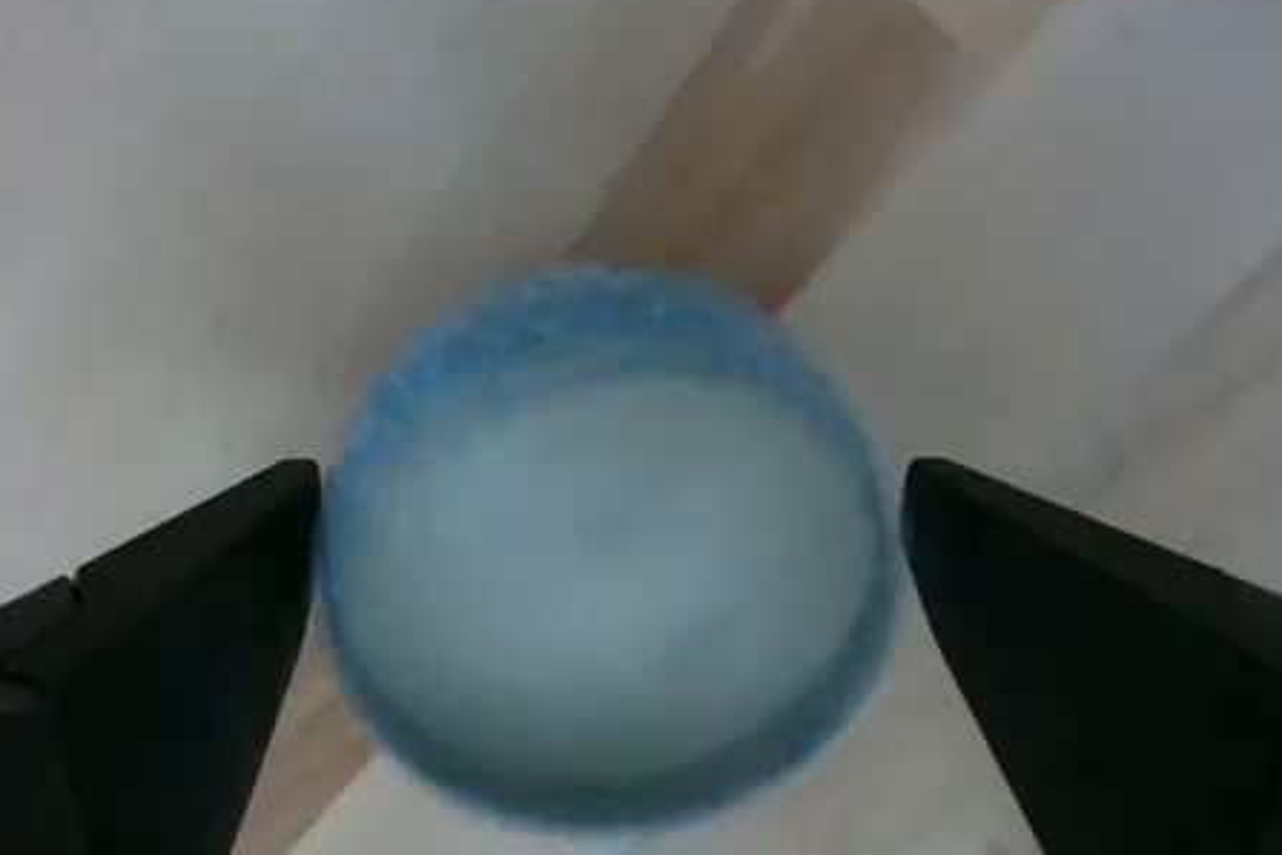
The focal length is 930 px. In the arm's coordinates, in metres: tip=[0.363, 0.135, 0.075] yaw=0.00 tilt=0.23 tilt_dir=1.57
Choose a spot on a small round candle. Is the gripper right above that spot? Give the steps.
Small round candle: pixel (600, 555)
Spot straight below the gripper: (619, 508)
Gap right in the image ≈ -0.003 m
Gap up in the image ≈ -0.002 m
Image right, in the arm's axes = (cos(yaw), sin(yaw)) = (cos(0.00), sin(0.00)) = (1.000, 0.000)
Image up, in the arm's axes = (-sin(yaw), cos(yaw)) = (0.000, 1.000)
Move = gap right × image right + gap up × image up = -0.003 × (1.000, 0.000) + (-0.002) × (0.000, 1.000) = (-0.003, -0.002) m
Target = tip + move = (0.363, 0.135) + (-0.003, -0.002) = (0.360, 0.133) m
Length of the move = √((-0.003)² + (-0.002)²) = 0.004 m
Lined up (within 0.02 m)? 0.004 < 0.02, so yes
